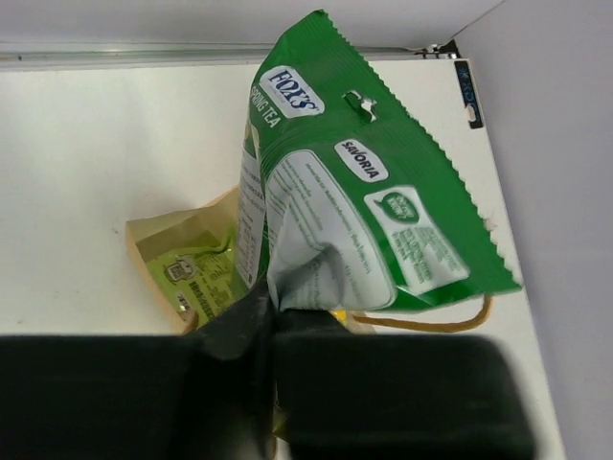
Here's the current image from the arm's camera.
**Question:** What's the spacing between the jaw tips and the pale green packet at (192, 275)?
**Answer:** 20.8cm

